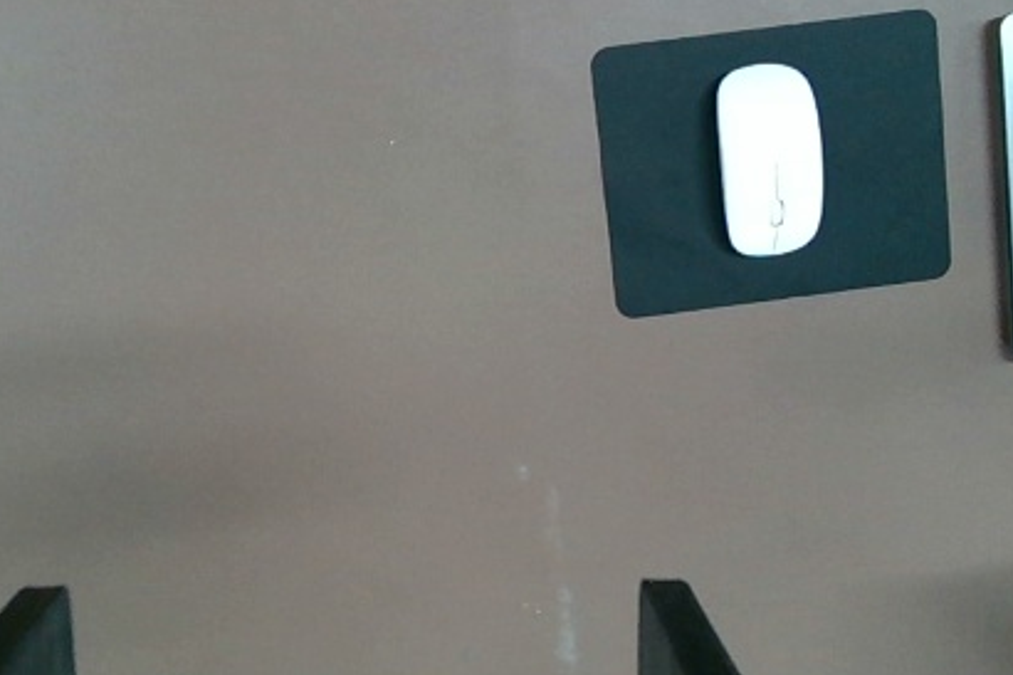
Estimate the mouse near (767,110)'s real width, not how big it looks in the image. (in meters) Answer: The width of the mouse near (767,110) is 0.061 m.
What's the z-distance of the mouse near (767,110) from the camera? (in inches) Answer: The range from the camera to the mouse near (767,110) is 22.1 in.
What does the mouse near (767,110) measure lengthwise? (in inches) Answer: The longest side of the mouse near (767,110) is approximately 4.5 in.
